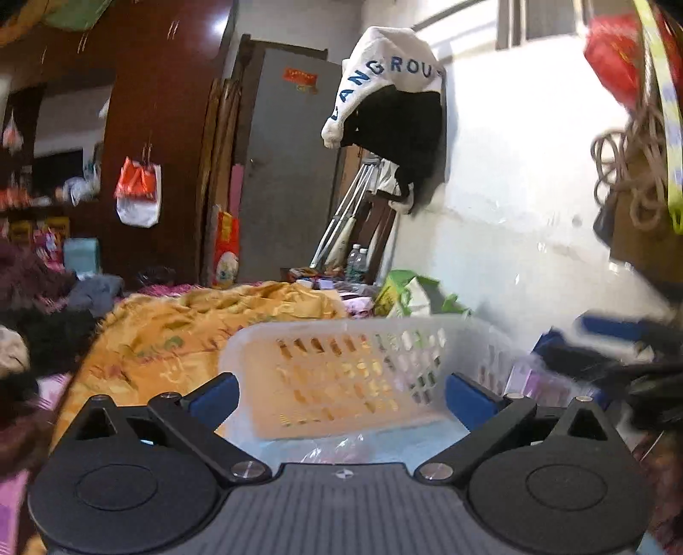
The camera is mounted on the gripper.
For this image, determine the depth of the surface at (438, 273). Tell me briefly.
1.24 meters, roughly.

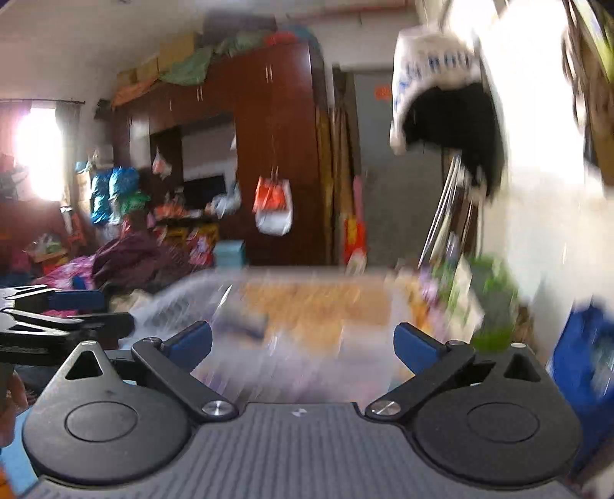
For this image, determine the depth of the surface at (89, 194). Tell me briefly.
2.71 meters, roughly.

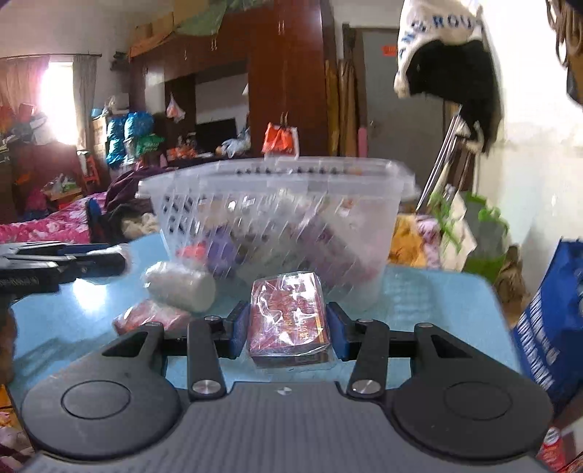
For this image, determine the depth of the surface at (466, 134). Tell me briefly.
1.01 meters, roughly.

